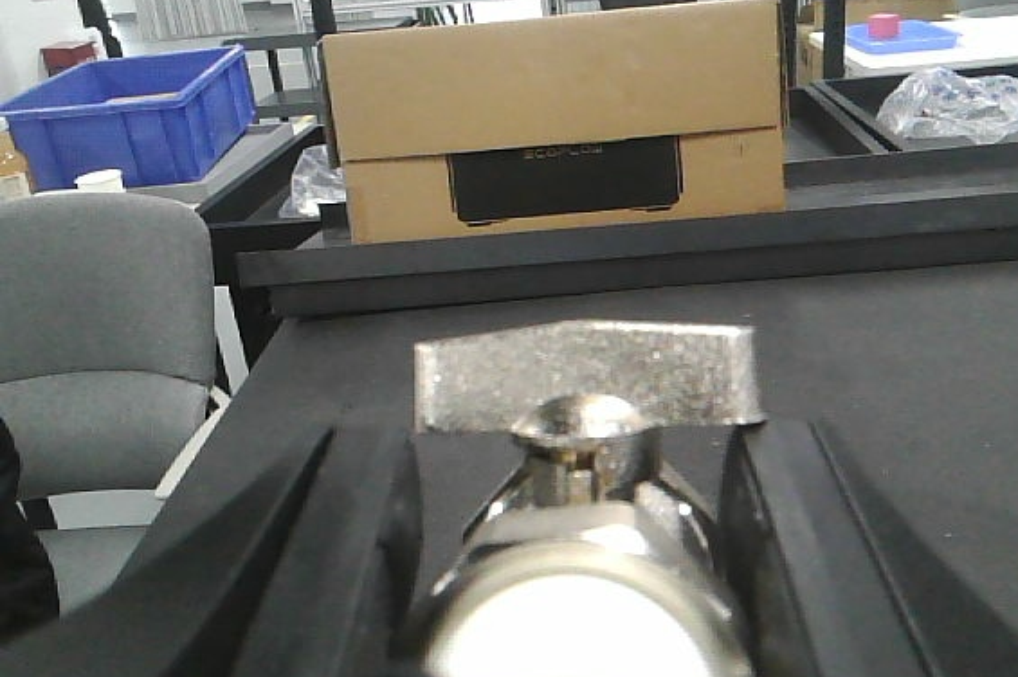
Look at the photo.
### Estimate the brown cardboard box at (557, 114)'s real width, not how big it looks in the image. No need to be exact.
approx. 21 cm

### Hey, which is nearer the camera, the blue bin at (136, 121) or the shiny valve at (588, 382)?
the shiny valve

### Tell which is farther away: the black rail at (721, 236) or the dark conveyor at (972, 375).
the black rail

### Is the grey chair at (98, 319) farther from the camera than the brown cardboard box at (557, 114), or is it the other way around?
the grey chair

### Please estimate the real-world length of the brown cardboard box at (557, 114), taking its longest visible dimension. No need to be exact.
approx. 46 cm

